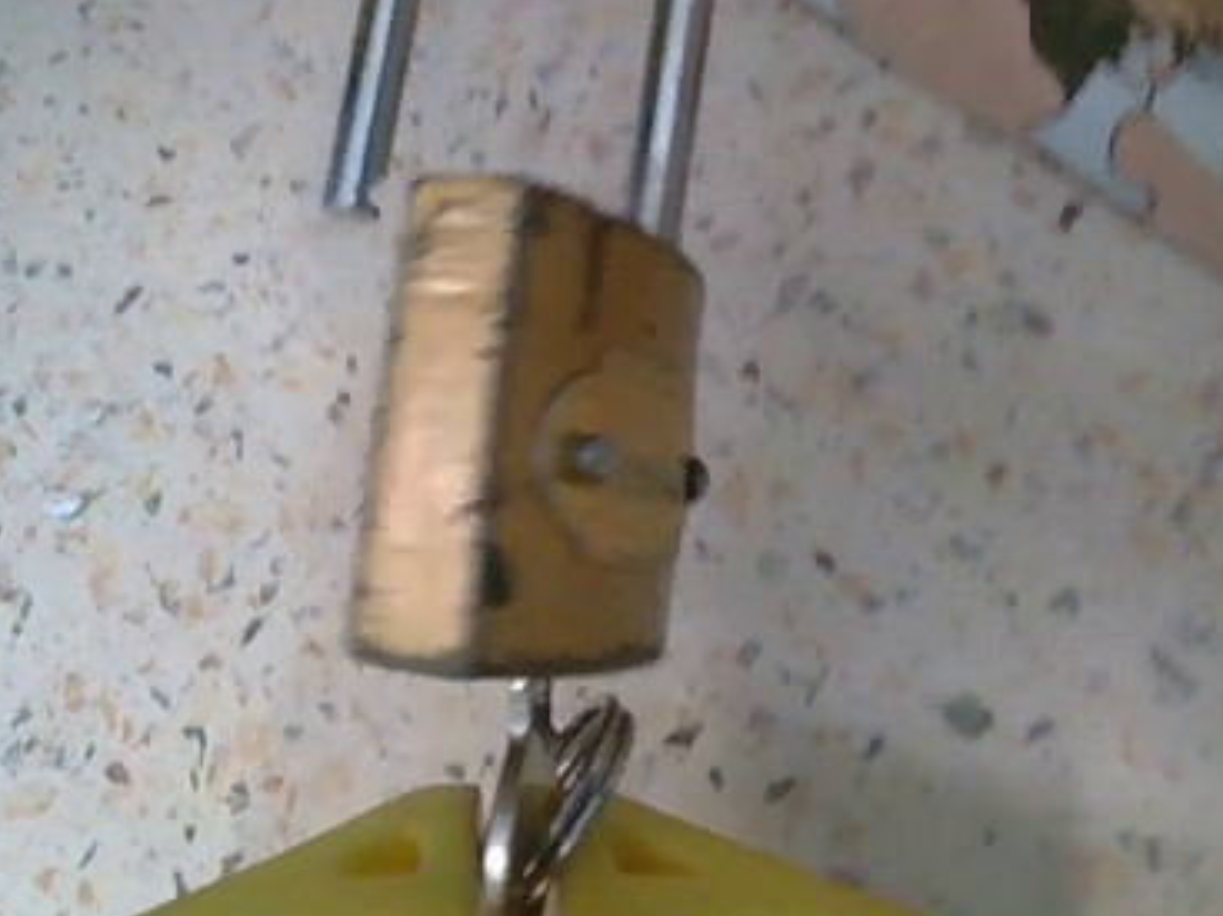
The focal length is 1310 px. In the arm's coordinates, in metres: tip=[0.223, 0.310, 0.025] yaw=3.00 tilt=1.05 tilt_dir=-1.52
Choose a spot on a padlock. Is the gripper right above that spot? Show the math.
Padlock: pixel (538, 474)
Going straight down, the gripper lands at: (583, 904)
Error right in the image ≈ 0.012 m (measured in the arm's xy plane; from this camera angle, the point appears left of the landing spot)
Error up in the image ≈ 0.012 m
Image right, in the arm's axes = (cos(yaw), sin(yaw)) = (cos(3.00), sin(3.00)) = (-0.990, 0.141)
Image up, in the arm's axes = (-sin(yaw), cos(yaw)) = (-0.141, -0.990)
Move = error right · image right + error up · image up = 0.012 · (-0.990, 0.141) + 0.012 · (-0.141, -0.990) = (-0.014, -0.010) m
New position = tip + move = (0.223, 0.310) + (-0.014, -0.010) = (0.209, 0.300) m
Distance to move = √((-0.014)² + (-0.010)²) = 0.017 m
Lined up (within 0.02 m)? 0.017 < 0.02, so yes
